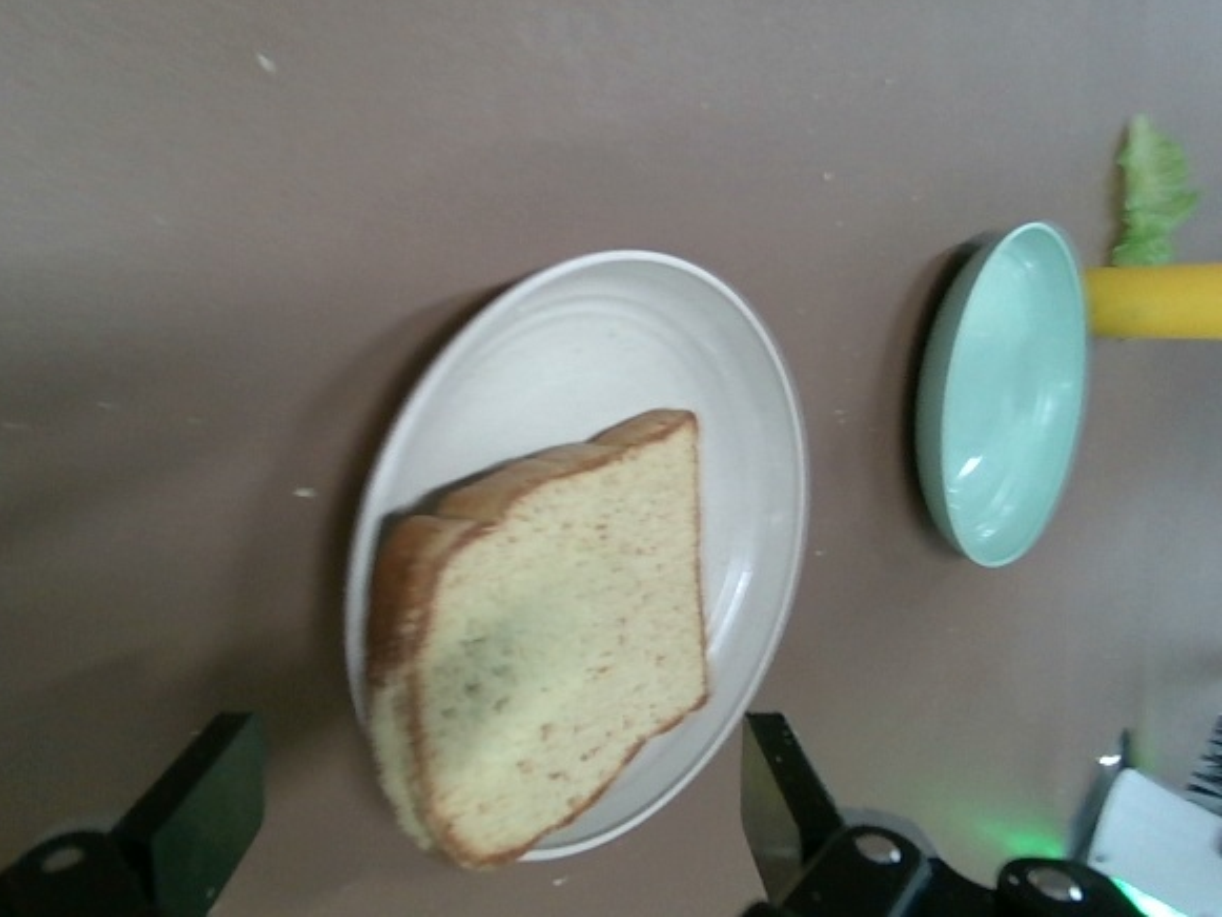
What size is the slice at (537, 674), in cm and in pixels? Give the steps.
Physical size: about 11.4 cm
Edge pixels: (529, 457), (543, 833)
Size in the image = sqrt((543 - 529)^2 + (833 - 457)^2) = 376 px
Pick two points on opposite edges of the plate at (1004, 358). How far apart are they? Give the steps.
Physical size: about 19.9 cm
Edge pixels: (988, 566), (1014, 231)
Size in the image = sqrt((1014 - 988)^2 + (566 - 231)^2) = 336 px
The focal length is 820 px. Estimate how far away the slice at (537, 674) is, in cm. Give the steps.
Distance = focal length * physical size / size in the image = 820 * 11.4 / 376 = 24.9 cm
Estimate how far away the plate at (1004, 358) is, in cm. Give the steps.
Distance = focal length * physical size / size in the image = 820 * 19.9 / 336 = 48.6 cm
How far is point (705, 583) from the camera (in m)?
0.33
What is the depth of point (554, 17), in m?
0.26
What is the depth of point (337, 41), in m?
0.22
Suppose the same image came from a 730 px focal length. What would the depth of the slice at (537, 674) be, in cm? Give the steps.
Distance = focal length * physical size / size in the image = 730 * 11.4 / 376 = 22.1 cm
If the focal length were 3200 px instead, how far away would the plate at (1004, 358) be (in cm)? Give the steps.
Distance = focal length * physical size / size in the image = 3200 * 19.9 / 336 = 189.5 cm
